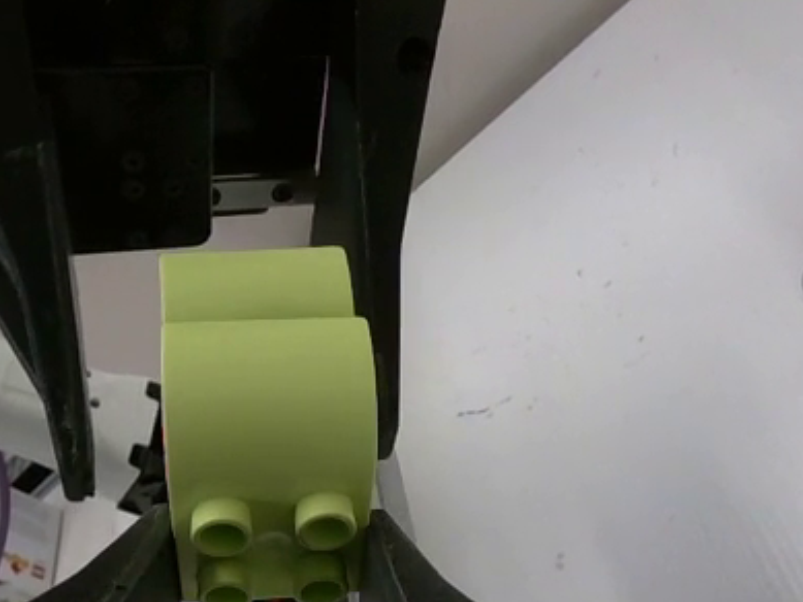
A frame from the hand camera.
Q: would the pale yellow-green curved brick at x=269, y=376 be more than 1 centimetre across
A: yes
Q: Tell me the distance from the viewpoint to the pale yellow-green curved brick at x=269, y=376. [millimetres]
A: 120 millimetres
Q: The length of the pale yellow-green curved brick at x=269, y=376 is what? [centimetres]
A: 5.7 centimetres
